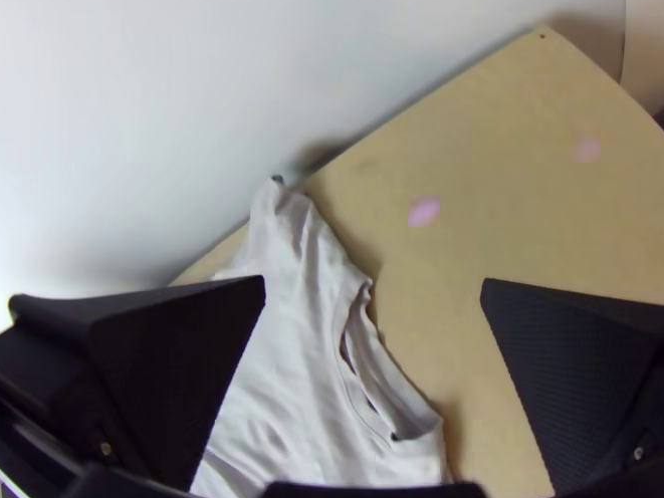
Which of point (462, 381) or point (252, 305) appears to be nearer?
point (252, 305)

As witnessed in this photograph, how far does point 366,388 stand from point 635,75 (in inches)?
35.56

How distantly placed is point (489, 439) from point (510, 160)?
0.279 m

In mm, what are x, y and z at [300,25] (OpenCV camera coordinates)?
(-39, -232, 307)

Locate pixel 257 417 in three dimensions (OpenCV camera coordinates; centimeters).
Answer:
(-10.3, 22.5, 41.4)

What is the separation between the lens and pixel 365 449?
0.324 meters

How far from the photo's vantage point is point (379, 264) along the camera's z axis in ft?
1.225

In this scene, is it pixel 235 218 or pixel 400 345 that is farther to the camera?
pixel 235 218

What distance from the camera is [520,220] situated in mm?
294

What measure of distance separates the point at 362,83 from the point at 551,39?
0.843 feet

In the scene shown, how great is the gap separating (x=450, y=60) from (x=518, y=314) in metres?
0.427

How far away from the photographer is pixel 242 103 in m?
0.374

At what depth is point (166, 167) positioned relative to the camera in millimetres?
420

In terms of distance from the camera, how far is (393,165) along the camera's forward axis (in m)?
0.396

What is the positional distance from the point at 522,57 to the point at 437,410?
41.1 centimetres

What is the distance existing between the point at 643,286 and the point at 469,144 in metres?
0.239

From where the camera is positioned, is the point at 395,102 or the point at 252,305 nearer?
the point at 252,305

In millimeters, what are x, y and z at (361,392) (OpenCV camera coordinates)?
(27, 154, 345)

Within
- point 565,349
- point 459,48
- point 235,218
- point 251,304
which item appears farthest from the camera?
point 235,218

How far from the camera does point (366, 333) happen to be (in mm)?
361

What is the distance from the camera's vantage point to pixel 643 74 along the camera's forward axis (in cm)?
51.4

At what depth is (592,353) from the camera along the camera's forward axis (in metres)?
0.051

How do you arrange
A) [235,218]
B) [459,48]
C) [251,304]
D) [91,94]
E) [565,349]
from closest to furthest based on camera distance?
[565,349]
[251,304]
[91,94]
[459,48]
[235,218]
